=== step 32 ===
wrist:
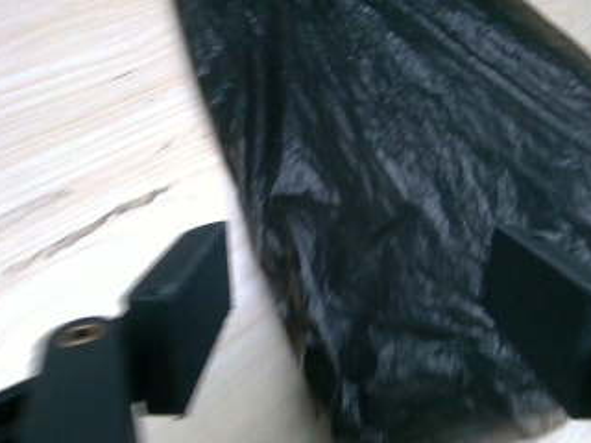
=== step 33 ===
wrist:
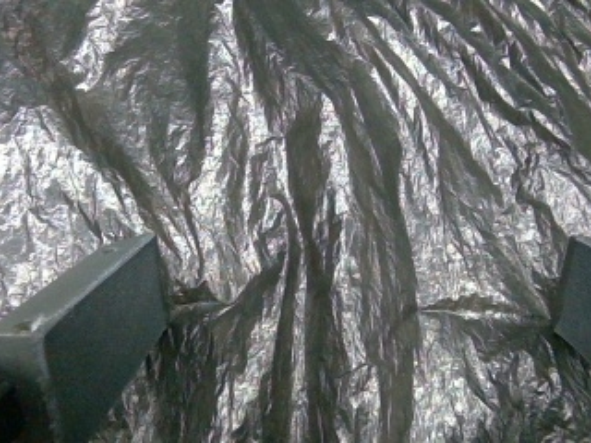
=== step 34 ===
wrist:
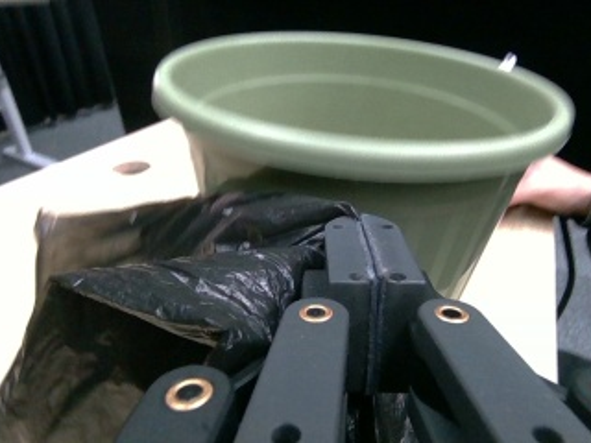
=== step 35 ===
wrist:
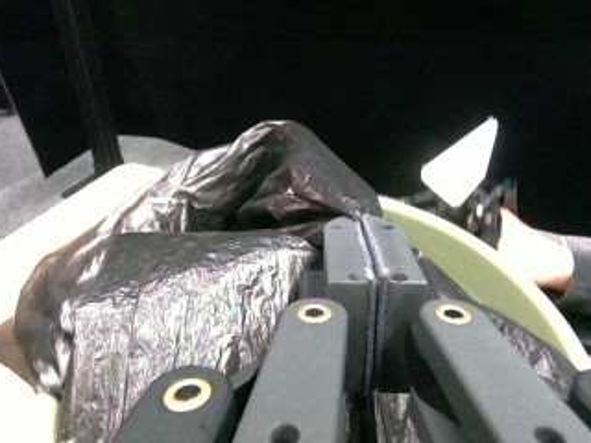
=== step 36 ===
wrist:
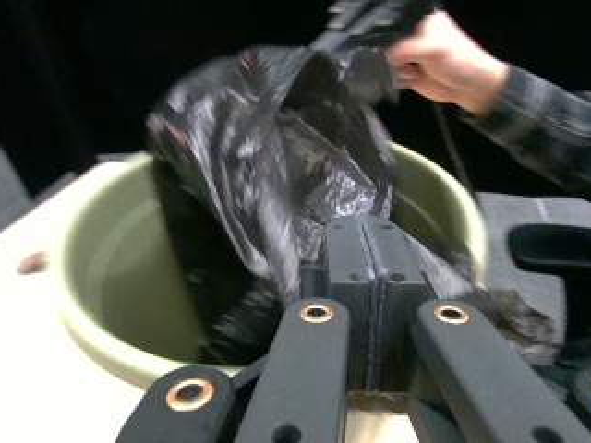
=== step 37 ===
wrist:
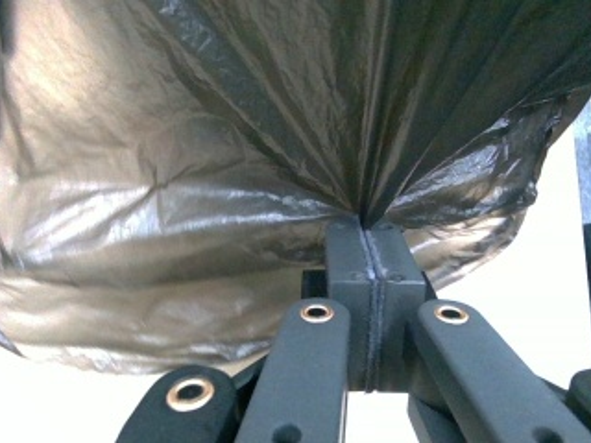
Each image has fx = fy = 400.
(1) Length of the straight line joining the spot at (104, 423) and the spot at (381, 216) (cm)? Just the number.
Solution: 15.2
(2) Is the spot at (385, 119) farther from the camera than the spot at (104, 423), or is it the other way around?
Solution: spot at (104, 423)
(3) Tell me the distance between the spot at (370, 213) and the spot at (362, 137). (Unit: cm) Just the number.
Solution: 2.5
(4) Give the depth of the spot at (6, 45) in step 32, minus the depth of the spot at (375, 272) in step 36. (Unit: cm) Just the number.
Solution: 15.1
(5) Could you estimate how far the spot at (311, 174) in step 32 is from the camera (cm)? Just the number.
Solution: 18.1
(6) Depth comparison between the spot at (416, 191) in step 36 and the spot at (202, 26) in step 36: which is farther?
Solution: spot at (202, 26) in step 36
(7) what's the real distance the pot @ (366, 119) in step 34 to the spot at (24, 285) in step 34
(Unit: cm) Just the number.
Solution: 32.5
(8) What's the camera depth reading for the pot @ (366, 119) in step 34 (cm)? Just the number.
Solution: 33.1
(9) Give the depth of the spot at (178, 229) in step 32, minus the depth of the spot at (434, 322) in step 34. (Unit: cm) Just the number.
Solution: 10.4
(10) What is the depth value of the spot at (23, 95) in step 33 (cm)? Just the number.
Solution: 12.2
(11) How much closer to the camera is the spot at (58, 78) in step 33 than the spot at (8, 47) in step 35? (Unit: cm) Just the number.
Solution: 115.2
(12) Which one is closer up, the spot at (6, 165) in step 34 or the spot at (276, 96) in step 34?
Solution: spot at (276, 96) in step 34
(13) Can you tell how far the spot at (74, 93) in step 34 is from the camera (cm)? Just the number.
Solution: 248.8
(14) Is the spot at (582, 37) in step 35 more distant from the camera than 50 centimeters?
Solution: Yes
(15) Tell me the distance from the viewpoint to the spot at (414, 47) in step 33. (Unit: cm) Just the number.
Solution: 15.1
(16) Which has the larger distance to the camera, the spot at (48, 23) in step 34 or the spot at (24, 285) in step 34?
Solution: spot at (48, 23) in step 34
